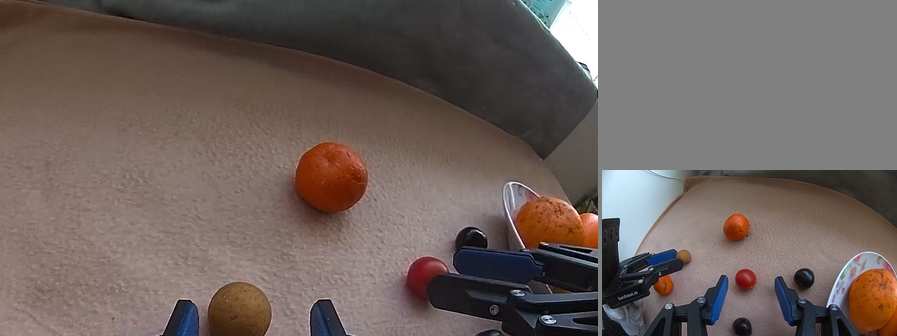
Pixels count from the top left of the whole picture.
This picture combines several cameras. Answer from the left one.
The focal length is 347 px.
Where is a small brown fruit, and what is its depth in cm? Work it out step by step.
Pixel: (240, 314)
Edges: (208, 306), (269, 326)
Span in pixels = √((269 - 208)² + (326 - 306)²) = 64 px
True span ≈ 2.4 cm
Depth = focal length · true span / span in pixels = 347 · 2.4 / 64 = 13.0 cm
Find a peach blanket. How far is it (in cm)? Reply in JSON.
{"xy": [64, 183], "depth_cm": 15.4}
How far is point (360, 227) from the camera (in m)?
0.199
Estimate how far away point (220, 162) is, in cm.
19.6
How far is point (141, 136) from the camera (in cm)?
18.9
